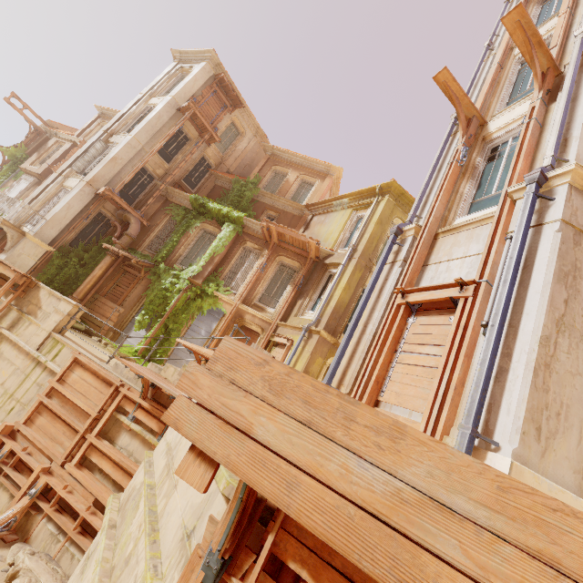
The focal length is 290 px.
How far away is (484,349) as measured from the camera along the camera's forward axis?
11.3ft

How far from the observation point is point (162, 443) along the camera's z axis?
5.93m

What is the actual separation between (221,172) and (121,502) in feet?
67.1

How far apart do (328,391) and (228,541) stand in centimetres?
187

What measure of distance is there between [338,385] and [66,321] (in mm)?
8834

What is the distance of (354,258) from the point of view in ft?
43.8

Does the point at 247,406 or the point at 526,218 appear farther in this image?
the point at 526,218

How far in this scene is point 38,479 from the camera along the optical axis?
664 centimetres

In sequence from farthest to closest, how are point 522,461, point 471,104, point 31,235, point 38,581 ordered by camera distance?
point 31,235, point 471,104, point 38,581, point 522,461

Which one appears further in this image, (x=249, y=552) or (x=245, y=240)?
(x=245, y=240)

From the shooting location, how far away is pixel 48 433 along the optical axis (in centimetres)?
745

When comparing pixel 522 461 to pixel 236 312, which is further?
pixel 236 312

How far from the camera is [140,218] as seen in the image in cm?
1659

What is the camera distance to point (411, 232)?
6.68 meters

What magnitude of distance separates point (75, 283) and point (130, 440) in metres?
11.7

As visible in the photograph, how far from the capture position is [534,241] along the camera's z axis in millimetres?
4105

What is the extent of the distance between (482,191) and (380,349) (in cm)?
460

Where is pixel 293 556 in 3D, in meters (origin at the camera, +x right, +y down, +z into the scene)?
(0.02, 2.15, 2.36)

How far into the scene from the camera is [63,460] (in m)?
7.01

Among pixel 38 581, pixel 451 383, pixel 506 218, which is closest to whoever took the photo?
pixel 451 383

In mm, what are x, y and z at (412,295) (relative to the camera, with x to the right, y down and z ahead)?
(2264, 77, 5469)

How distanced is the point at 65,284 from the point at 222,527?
56.5ft

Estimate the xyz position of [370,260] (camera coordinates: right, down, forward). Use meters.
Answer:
(3.62, -1.40, 13.38)
